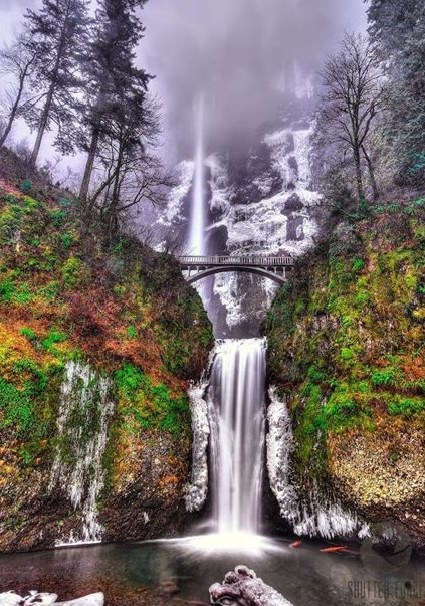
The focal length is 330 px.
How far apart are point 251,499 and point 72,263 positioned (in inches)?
379

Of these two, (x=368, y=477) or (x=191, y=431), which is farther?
(x=191, y=431)

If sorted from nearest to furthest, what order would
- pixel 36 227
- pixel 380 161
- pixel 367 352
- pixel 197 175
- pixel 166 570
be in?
pixel 166 570 < pixel 367 352 < pixel 36 227 < pixel 380 161 < pixel 197 175

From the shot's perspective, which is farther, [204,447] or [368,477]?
[204,447]

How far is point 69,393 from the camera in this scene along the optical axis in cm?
845

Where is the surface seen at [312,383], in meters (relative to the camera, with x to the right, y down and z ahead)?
(3.10, 2.47, 10.18)

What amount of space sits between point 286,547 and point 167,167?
202ft

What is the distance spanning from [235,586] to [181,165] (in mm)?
63193

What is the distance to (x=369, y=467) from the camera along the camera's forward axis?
789cm

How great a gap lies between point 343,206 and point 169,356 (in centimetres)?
969

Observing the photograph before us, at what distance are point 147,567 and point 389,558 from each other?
16.5ft

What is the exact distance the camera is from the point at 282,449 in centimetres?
1034

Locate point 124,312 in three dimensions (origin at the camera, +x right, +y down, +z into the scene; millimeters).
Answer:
(-3054, 298, 11208)

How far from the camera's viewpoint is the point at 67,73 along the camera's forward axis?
1849cm

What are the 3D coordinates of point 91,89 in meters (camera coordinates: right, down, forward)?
(-6.41, -11.34, 16.76)

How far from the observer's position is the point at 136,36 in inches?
660

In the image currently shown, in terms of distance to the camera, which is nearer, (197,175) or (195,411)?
(195,411)

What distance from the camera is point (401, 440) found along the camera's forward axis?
789cm

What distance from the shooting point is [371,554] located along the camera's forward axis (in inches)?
287

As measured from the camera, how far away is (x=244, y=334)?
36.8 meters

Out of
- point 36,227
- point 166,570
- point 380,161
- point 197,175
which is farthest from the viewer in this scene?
point 197,175

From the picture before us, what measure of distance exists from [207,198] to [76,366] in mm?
46784

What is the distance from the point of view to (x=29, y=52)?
18.3 m
